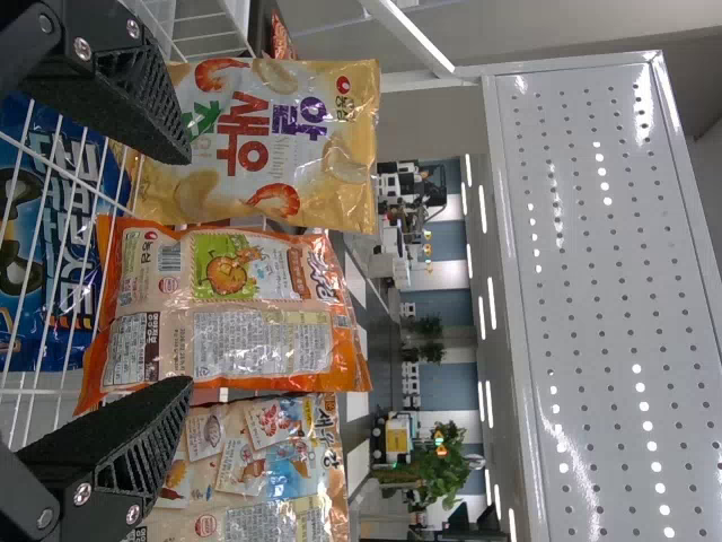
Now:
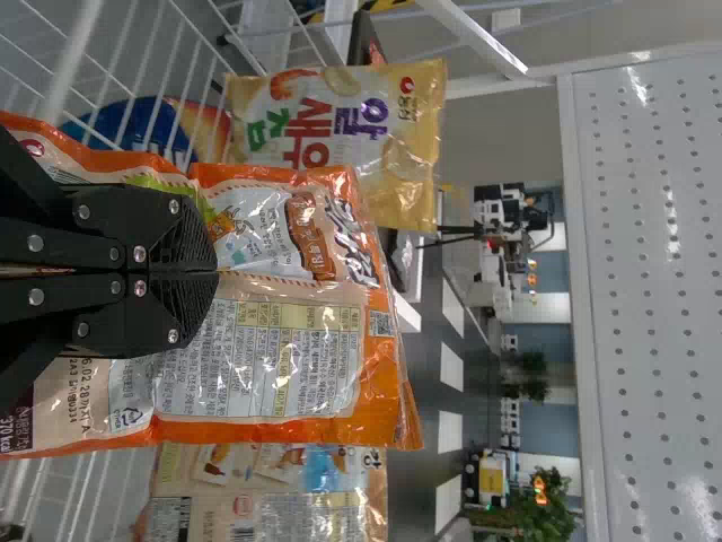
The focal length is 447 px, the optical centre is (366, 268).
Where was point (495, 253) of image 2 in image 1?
[393, 225]
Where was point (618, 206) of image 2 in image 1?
[540, 206]
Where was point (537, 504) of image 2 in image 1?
[438, 455]
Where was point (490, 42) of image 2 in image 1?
[424, 45]
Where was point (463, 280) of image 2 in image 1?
[363, 253]
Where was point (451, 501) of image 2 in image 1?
[361, 465]
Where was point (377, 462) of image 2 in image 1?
[335, 462]
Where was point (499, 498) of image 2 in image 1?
[404, 455]
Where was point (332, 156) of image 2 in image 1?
[271, 156]
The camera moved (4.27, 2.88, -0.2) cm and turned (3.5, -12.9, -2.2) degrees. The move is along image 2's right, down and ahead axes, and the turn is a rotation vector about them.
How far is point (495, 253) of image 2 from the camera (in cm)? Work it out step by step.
Same point in image 1: (393, 225)
Lens distortion: small
Without the rotation = (393, 225) rotated by (-3.5, 12.9, 2.2) degrees = (498, 254)
Shift in x = 498 − 495 = 3 px, too small to triangulate
Depth by eye ≈ 667.4 cm
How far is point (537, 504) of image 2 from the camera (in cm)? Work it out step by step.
Same point in image 1: (438, 455)
Lens distortion: small
Without the rotation = (438, 455) rotated by (-3.5, 12.9, 2.2) degrees = (542, 506)
Shift in x = 542 − 537 = 5 px, too small to triangulate
Depth by eye ≈ 609.5 cm
